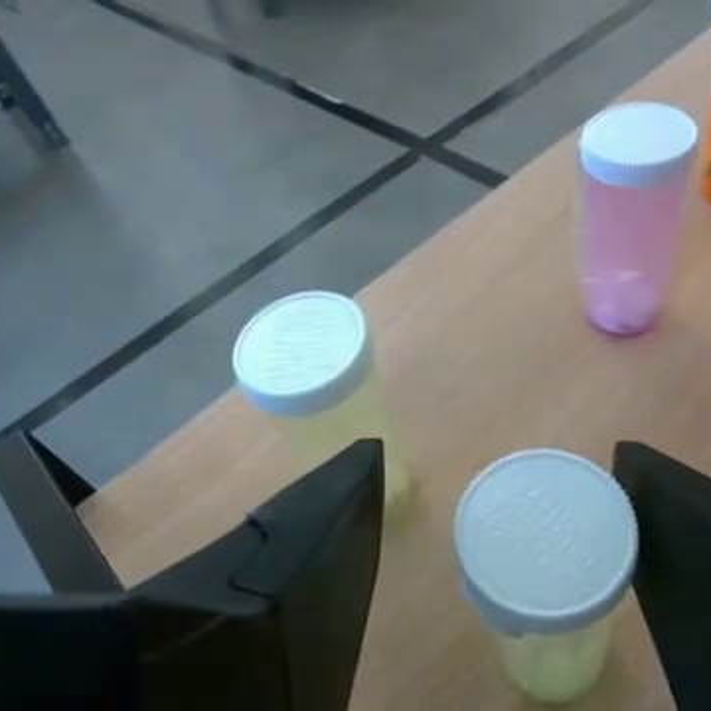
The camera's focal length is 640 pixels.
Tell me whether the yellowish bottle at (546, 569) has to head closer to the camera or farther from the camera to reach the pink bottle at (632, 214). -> farther
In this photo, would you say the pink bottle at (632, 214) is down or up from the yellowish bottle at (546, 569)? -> up
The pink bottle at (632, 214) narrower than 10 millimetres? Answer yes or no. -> no
